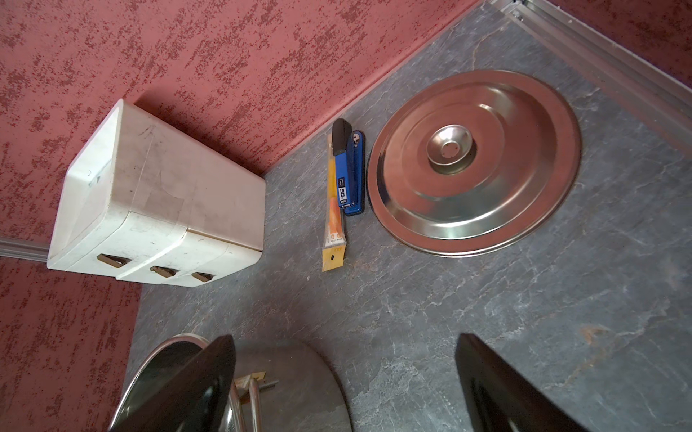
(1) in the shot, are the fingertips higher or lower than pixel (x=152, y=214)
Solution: In the shot, the fingertips appear lower than pixel (x=152, y=214).
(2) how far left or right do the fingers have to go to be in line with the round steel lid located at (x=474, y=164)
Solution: 16.6 centimeters to the right, more or less.
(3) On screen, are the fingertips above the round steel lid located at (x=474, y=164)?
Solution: No.
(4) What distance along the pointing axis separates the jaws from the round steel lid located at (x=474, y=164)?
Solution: Approx. 23.9 centimeters.
